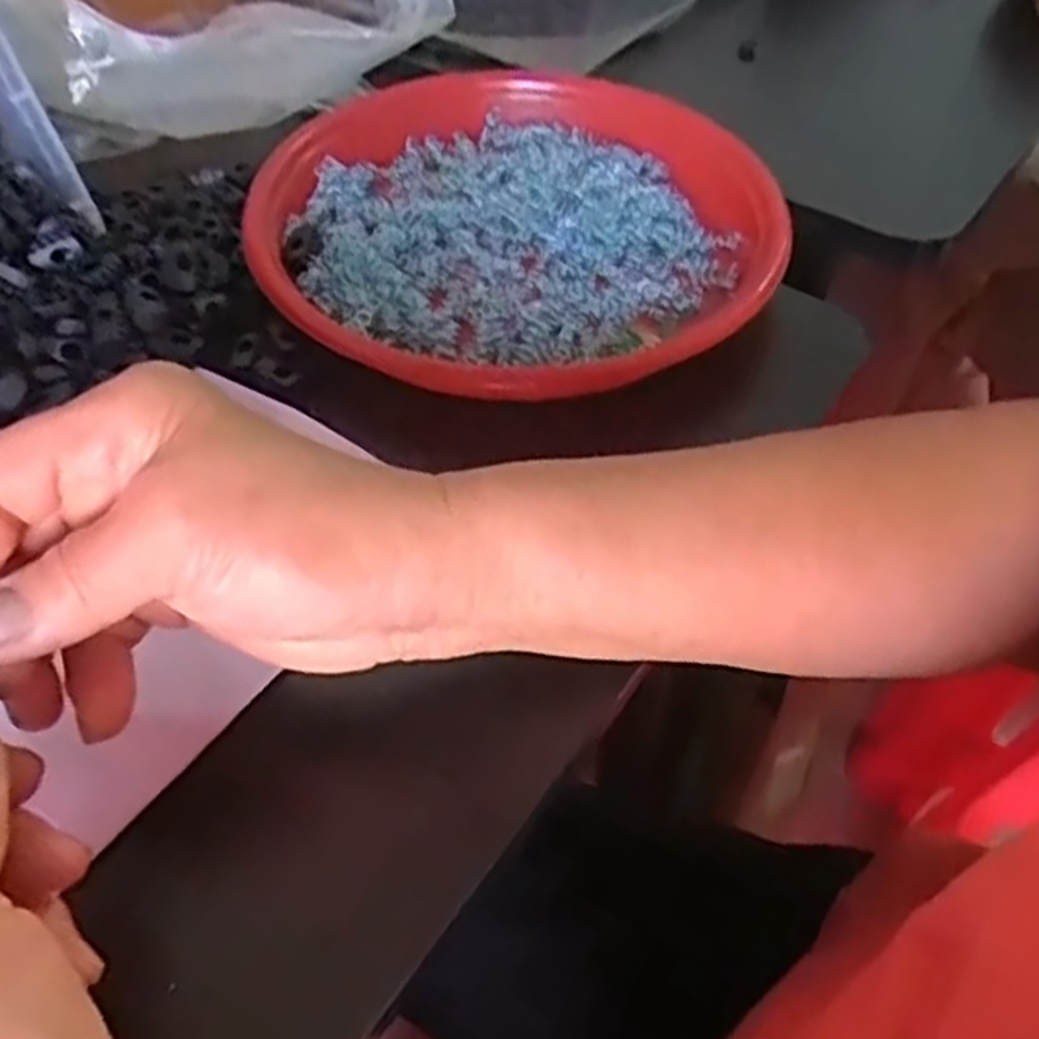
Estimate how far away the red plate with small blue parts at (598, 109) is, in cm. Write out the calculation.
Edges: (241, 234), (793, 234)
Real size ≈ 25.5 cm
Apparent size = 793 - 241 = 552 px
Focal length ≈ 1000 px
Depth = focal length × real size / apparent size = 1000 × 25.5 / 552 = 46.2 cm
